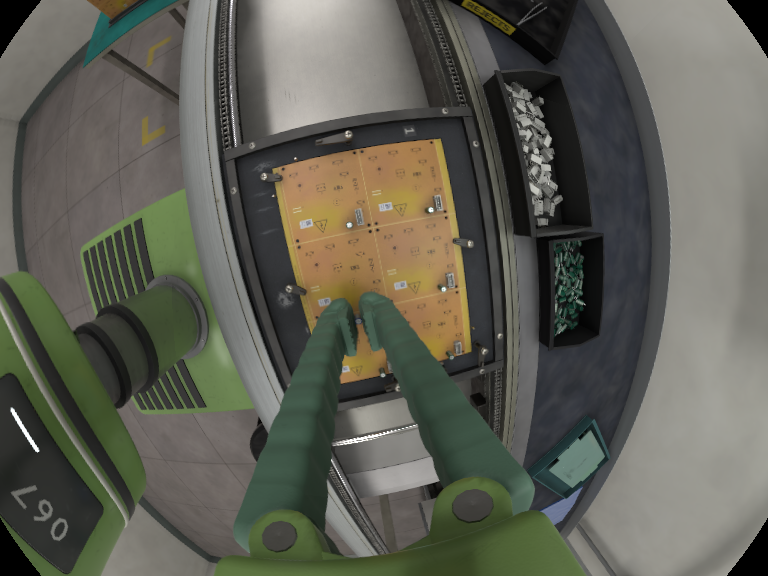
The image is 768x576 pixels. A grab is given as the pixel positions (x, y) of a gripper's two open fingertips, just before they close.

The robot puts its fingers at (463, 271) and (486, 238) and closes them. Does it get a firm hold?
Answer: No

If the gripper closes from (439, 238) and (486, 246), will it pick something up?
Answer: No

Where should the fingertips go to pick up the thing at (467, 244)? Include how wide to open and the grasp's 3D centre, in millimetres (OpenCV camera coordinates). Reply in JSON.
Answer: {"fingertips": [[457, 265], [465, 219]], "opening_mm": 48, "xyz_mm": [78, -46, 263]}

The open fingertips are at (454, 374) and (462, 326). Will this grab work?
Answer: No

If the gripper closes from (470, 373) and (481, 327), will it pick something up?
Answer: Yes

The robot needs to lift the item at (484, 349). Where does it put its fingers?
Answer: [[463, 330], [488, 368]]

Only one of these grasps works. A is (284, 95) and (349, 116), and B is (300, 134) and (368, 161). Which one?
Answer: B

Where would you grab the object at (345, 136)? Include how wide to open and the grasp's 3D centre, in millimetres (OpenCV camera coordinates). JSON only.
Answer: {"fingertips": [[331, 129], [338, 158]], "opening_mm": 30, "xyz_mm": [-46, -134, 223]}

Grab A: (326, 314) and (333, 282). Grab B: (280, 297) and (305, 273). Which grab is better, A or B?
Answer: B

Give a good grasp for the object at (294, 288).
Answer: [[287, 313], [302, 263]]

